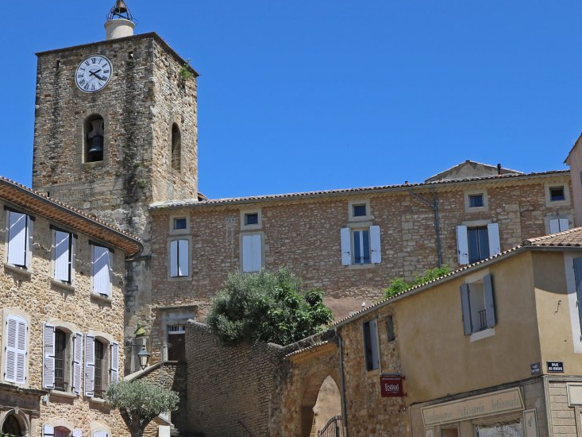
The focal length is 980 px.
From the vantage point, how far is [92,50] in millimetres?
40635

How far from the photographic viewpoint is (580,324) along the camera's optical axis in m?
17.4

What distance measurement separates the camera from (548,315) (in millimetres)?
17300

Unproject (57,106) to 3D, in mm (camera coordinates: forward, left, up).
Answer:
(40501, 9747, 4695)

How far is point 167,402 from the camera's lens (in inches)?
958

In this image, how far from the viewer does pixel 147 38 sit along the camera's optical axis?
40.0 meters

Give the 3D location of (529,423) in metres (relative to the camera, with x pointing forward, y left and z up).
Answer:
(17.15, -4.13, -3.55)

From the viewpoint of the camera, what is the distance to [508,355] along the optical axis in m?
17.9

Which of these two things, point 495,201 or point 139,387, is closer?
point 139,387

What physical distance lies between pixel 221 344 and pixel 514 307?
1361 cm

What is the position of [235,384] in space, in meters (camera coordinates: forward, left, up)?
(28.78, 1.64, -4.91)

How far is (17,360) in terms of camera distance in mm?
22415

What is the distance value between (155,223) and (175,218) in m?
0.84

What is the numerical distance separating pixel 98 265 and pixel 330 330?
22.3 ft

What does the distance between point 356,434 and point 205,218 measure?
51.9 feet

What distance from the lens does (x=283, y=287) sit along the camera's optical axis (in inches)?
1205

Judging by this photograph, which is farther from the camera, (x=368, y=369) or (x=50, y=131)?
(x=50, y=131)

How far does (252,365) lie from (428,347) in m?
8.84

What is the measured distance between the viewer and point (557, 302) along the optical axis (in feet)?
57.1

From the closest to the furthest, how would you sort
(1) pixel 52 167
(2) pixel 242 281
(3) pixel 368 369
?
(3) pixel 368 369
(2) pixel 242 281
(1) pixel 52 167

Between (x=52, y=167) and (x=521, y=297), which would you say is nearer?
(x=521, y=297)

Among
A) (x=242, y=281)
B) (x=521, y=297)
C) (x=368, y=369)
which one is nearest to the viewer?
(x=521, y=297)

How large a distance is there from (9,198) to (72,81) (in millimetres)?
18708
